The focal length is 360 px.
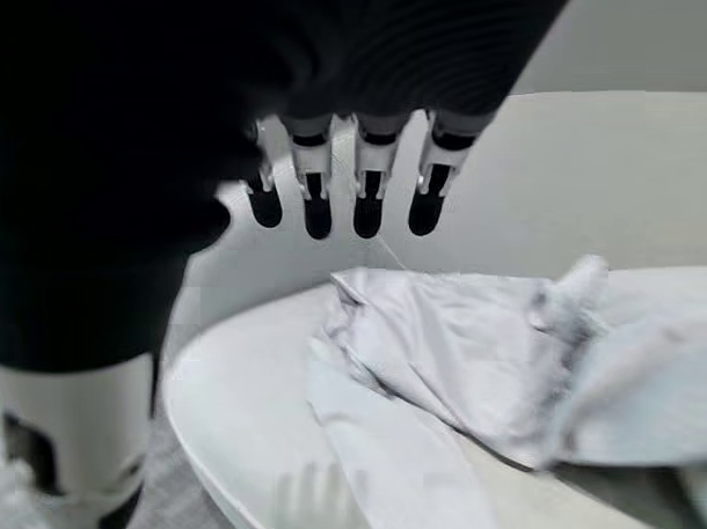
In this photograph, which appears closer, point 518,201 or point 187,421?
point 187,421

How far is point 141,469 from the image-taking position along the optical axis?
0.068 metres

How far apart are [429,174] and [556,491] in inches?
11.32

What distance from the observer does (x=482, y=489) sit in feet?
0.957

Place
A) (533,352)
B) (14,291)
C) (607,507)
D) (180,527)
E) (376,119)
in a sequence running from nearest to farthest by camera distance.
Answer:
(14,291)
(376,119)
(607,507)
(533,352)
(180,527)

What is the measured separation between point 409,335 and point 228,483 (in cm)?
24.4

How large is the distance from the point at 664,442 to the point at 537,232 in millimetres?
380

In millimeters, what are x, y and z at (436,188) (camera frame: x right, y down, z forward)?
(32, -30, 148)

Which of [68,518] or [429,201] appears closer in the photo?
[68,518]

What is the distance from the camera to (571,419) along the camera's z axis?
0.289 metres

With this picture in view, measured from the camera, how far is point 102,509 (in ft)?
0.204

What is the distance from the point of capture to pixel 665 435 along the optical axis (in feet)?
0.820

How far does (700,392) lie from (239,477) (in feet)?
1.201

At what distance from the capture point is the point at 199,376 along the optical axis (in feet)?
1.430

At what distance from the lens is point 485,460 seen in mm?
313

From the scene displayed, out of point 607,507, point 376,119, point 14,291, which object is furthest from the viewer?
point 607,507

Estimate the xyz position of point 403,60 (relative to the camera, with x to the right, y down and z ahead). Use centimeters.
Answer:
(0.9, -3.8, 7.1)

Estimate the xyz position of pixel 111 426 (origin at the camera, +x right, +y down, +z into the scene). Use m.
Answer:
(-0.041, 0.028, 0.059)

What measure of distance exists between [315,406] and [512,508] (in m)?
0.196

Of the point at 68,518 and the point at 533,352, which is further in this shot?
the point at 533,352

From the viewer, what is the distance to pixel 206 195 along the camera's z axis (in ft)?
0.188

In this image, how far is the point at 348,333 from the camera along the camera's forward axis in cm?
46.8

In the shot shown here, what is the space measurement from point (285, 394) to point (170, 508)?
1.358ft
